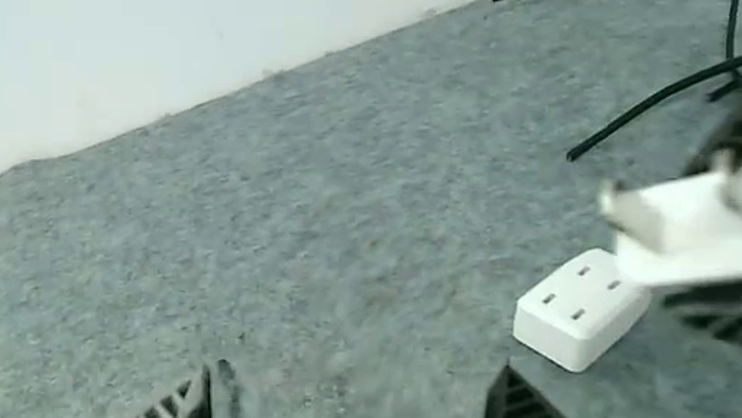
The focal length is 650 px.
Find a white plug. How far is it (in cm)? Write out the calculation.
Location: (574, 314)
Endpoints: (548, 276), (611, 346)
Size in the image = √((611 - 548)² + (346 - 276)²) = 94 px
True size ≈ 3.3 cm
Distance = focal length × true size / size in the image = 650 × 3.3 / 94 = 22.8 cm
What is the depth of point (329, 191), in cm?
36.1
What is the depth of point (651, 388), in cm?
23.4
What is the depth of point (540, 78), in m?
0.383
